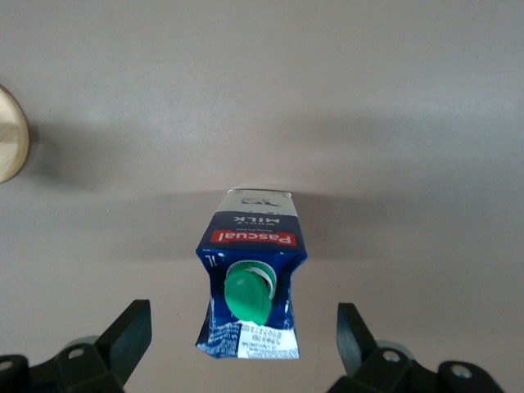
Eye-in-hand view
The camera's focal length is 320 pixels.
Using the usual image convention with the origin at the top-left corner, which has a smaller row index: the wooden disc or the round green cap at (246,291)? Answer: the wooden disc
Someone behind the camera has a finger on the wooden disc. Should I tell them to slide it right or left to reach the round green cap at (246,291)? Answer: right
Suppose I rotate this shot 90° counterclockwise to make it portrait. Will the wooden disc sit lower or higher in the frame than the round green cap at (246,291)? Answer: lower
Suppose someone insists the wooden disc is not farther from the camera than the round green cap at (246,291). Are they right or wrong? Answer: wrong
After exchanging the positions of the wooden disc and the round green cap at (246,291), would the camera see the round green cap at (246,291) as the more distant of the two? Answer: yes
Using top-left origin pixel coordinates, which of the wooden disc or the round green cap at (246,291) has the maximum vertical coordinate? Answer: the round green cap
